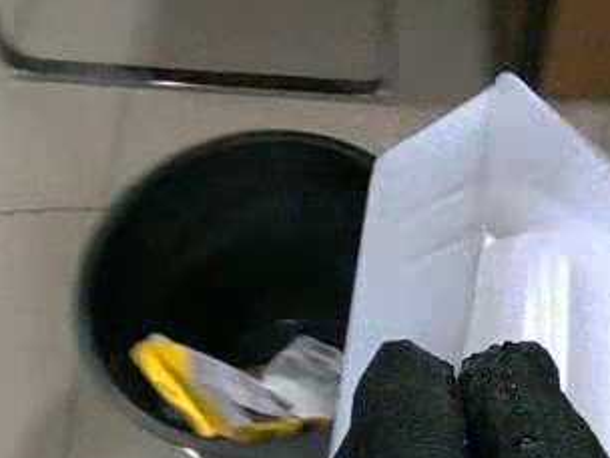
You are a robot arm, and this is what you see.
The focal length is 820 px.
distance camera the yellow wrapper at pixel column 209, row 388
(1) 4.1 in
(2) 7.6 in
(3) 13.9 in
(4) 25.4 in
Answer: 4
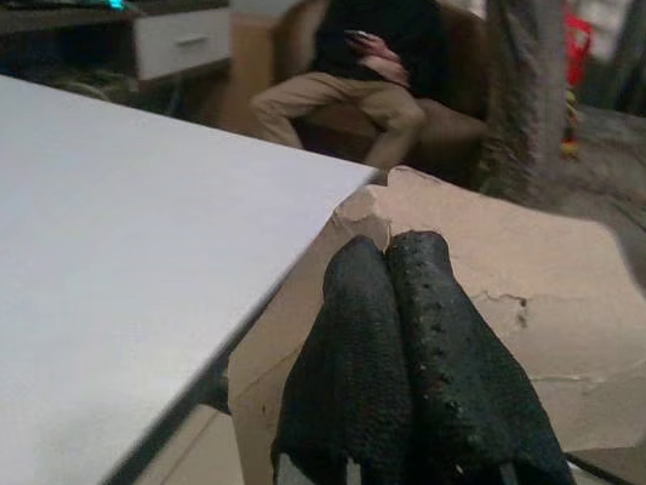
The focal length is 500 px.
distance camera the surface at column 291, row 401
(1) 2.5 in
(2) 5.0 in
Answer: 1
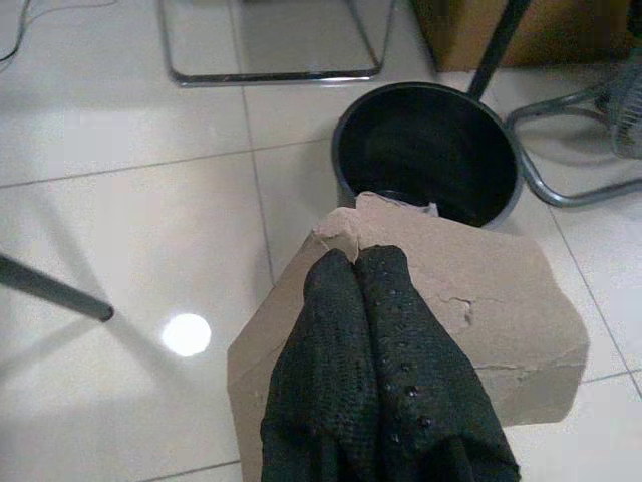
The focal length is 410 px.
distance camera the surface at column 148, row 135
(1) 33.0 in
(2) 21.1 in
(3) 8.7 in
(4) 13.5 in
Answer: 1
